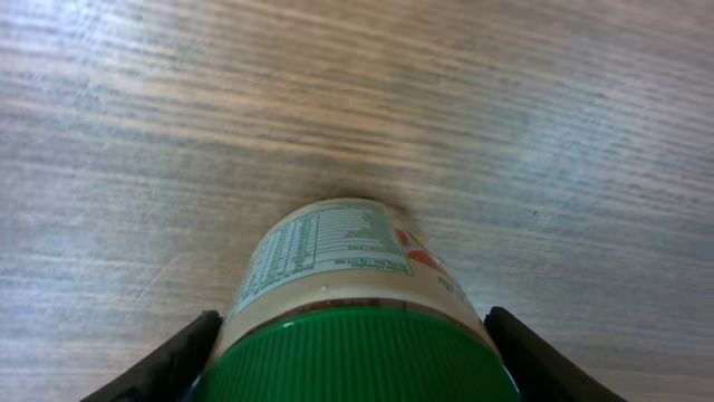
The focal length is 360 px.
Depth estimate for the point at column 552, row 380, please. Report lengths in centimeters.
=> Approx. 6.3 cm.
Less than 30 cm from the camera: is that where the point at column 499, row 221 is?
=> Yes.
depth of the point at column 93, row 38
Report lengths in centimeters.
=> Approx. 9.8 cm.
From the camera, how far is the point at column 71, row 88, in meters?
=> Approx. 0.101 m.
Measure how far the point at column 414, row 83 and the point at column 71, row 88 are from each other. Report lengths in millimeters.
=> Approx. 100 mm.
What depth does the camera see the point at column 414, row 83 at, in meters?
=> Approx. 0.115 m.
